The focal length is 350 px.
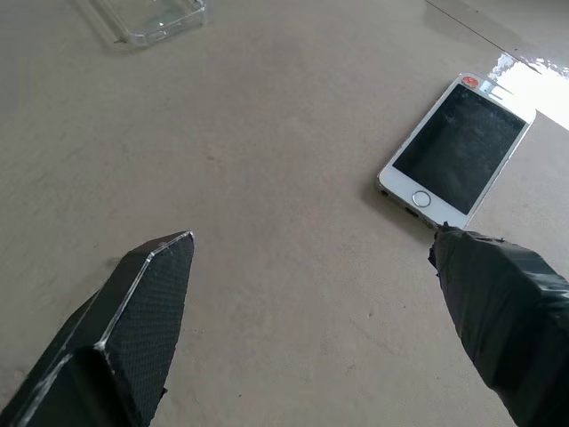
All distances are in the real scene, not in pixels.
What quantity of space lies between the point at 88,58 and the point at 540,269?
259 mm

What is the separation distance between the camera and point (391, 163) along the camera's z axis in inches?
7.91

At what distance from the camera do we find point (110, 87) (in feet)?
0.702

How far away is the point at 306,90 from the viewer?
21.9 centimetres

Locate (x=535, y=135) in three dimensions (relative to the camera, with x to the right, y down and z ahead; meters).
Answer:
(0.165, -0.050, 0.223)

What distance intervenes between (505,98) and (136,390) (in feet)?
0.890

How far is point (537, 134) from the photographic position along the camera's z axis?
0.224 m

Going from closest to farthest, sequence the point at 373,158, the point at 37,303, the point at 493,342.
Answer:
the point at 493,342, the point at 37,303, the point at 373,158

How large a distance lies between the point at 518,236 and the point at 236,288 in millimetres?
153

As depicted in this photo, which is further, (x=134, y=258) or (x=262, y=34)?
(x=262, y=34)

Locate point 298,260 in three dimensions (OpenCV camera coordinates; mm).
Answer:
(9, 23, 173)

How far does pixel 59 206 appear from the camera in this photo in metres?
0.178

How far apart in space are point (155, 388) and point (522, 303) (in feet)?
0.244

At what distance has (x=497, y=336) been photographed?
71 mm

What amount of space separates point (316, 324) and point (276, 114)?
0.123 metres

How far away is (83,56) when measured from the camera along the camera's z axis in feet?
0.735

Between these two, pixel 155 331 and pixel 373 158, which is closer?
pixel 155 331

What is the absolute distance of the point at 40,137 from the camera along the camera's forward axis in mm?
196

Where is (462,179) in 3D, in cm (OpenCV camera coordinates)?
(10.5, -1.9, 20.1)

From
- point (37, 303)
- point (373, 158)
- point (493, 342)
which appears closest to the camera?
point (493, 342)

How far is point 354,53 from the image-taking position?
0.773ft

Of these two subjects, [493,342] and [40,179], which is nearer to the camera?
[493,342]

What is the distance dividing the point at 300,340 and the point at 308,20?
0.213m
